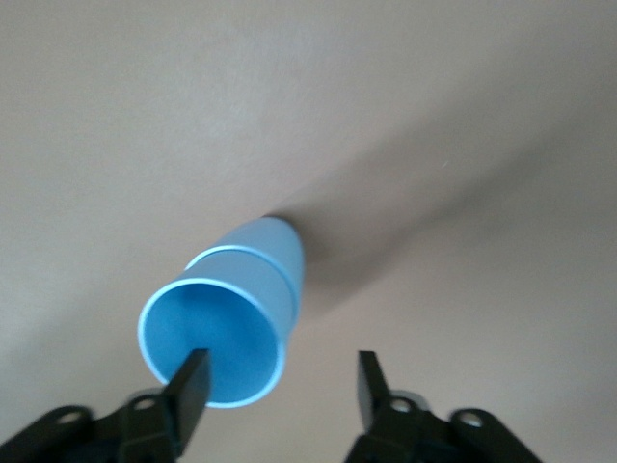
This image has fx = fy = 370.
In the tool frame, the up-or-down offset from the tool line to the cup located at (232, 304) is 2 mm up.
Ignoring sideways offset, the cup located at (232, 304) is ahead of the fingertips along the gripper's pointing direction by 87 mm.
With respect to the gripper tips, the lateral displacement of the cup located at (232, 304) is 41 mm to the left.
